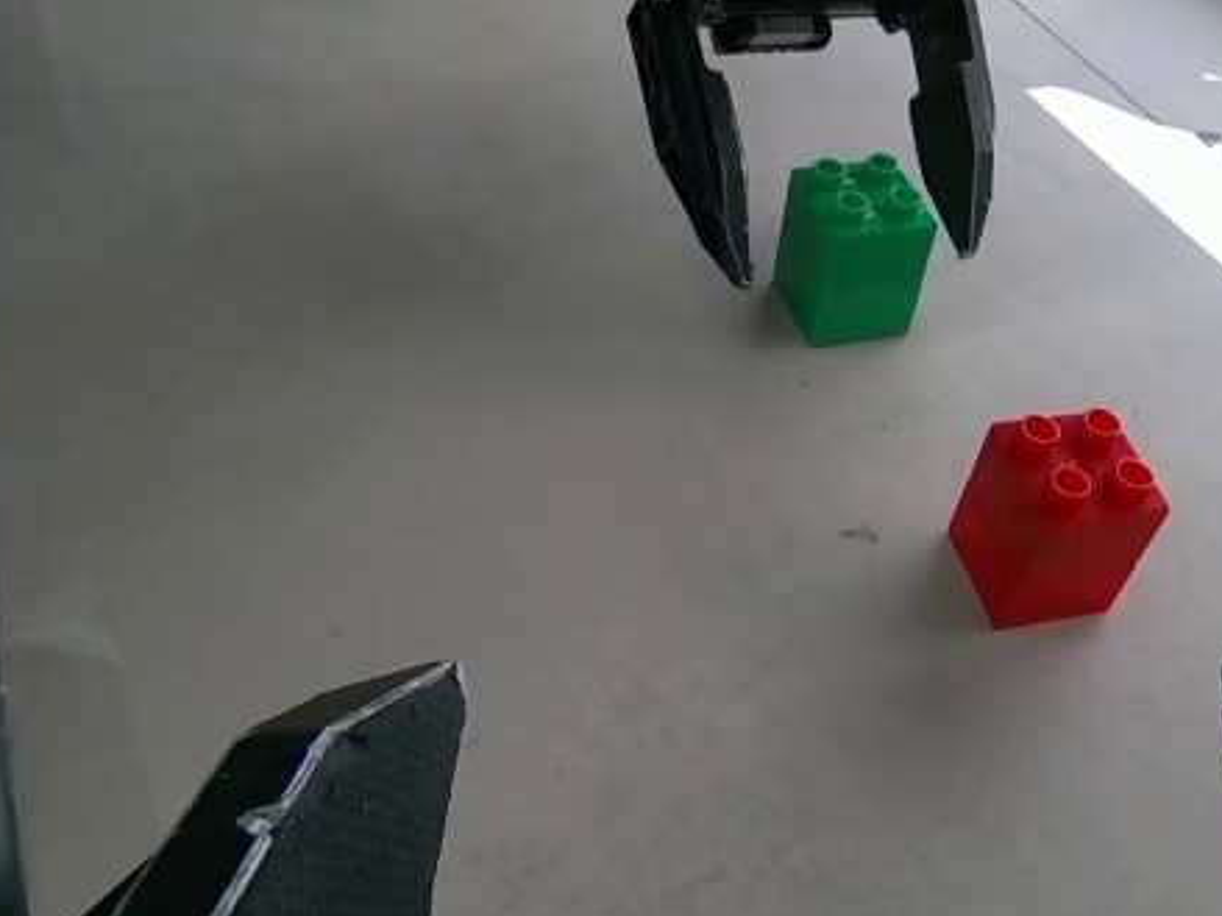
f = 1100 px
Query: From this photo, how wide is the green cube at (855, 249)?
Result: Just about 3.7 cm.
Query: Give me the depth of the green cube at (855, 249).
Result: Depth: 25.9 cm.
